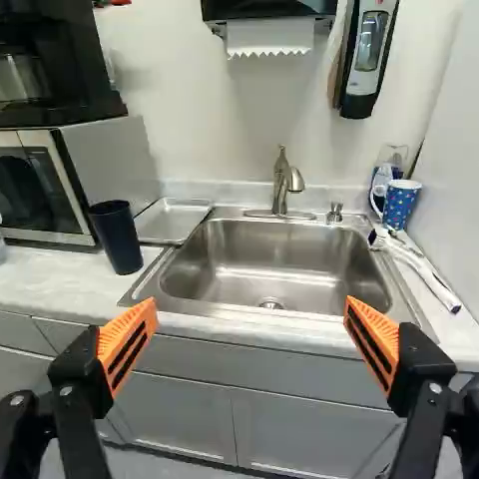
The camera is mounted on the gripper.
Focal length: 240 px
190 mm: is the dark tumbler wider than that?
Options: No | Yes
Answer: No
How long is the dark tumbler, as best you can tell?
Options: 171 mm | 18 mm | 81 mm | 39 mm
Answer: 171 mm
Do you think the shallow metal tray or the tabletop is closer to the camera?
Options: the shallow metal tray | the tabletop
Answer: the tabletop
